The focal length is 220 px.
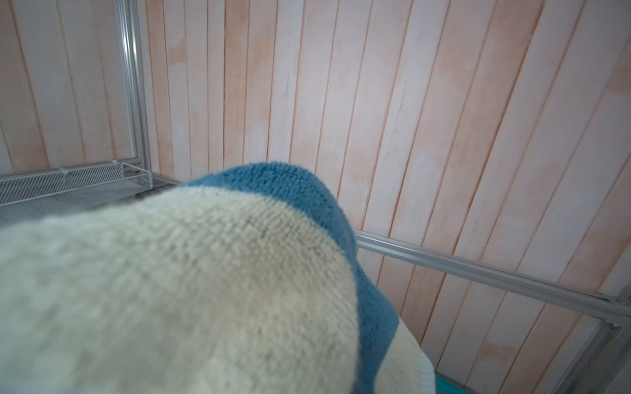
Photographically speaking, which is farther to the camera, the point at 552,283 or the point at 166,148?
the point at 166,148

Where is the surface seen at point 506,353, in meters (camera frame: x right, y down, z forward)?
(0.478, 0.349, 0.512)

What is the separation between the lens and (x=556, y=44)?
0.367 m

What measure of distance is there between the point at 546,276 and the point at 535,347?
166 millimetres

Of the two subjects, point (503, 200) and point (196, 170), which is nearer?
point (503, 200)

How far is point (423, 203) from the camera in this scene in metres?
0.501

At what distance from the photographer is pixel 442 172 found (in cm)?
47.2

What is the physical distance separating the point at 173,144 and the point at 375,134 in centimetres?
60.5

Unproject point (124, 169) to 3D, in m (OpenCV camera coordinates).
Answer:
(-0.532, -0.067, 0.665)

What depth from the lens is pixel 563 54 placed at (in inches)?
14.47

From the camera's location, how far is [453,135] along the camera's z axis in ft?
1.474

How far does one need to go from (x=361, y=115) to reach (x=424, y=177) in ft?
0.632

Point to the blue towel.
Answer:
(204, 289)

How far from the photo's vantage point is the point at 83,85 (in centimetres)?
57.0

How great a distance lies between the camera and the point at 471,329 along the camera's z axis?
0.528 metres

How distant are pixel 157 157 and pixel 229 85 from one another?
1.182 feet

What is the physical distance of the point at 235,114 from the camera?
1.970ft
